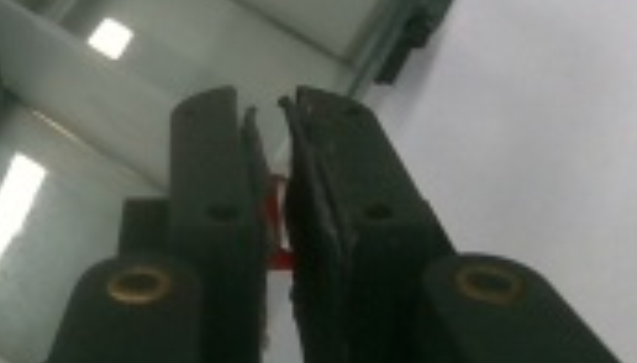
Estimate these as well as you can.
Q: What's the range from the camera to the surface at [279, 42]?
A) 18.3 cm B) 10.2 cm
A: A) 18.3 cm
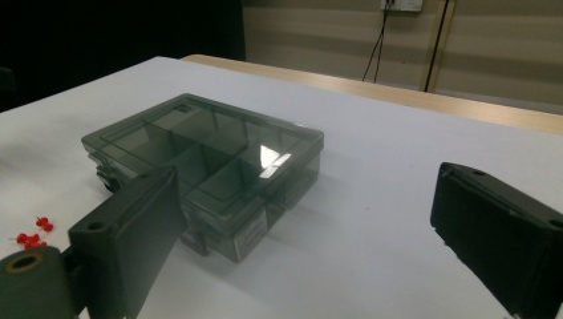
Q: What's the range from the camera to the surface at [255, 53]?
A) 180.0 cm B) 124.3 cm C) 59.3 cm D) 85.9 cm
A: A) 180.0 cm
